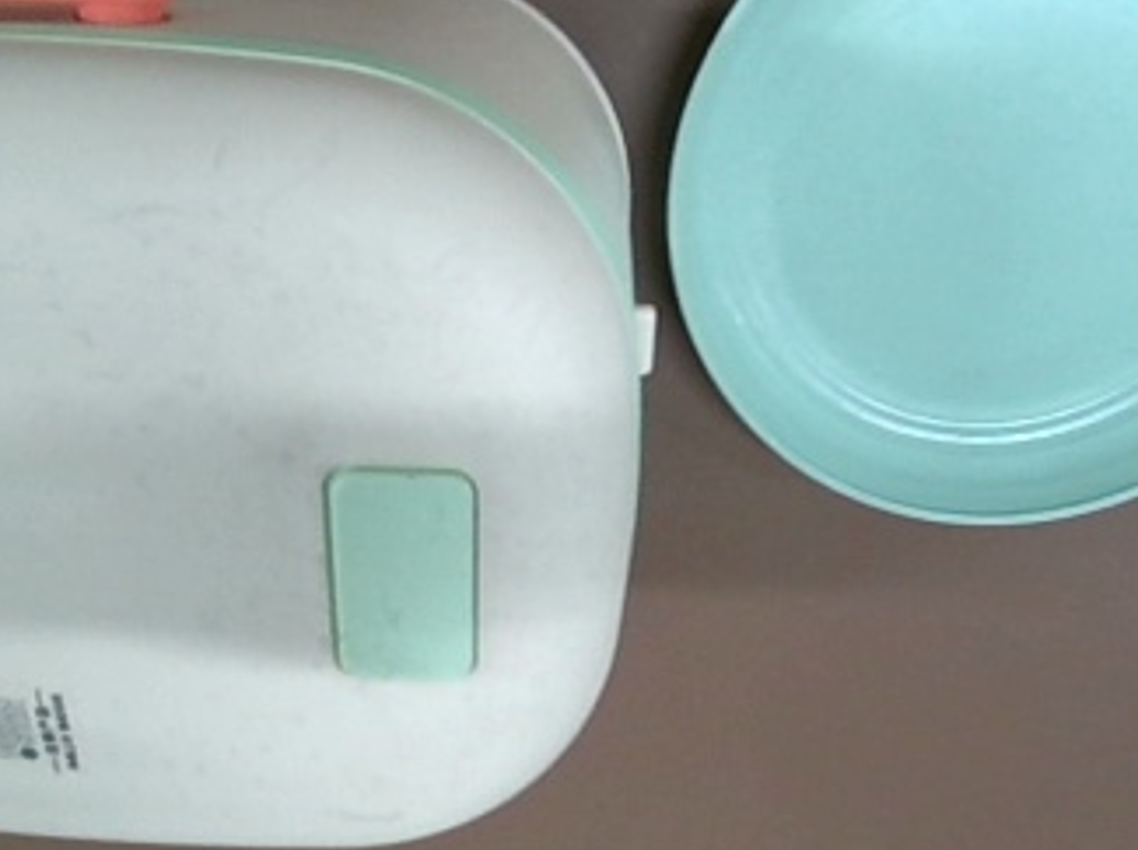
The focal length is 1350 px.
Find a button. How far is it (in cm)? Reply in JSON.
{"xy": [404, 568], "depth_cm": 23.7}
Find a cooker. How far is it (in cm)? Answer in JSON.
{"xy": [99, 411], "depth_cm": 22.1}
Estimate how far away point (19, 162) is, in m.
0.208
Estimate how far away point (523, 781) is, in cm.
27.5
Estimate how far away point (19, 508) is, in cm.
23.0
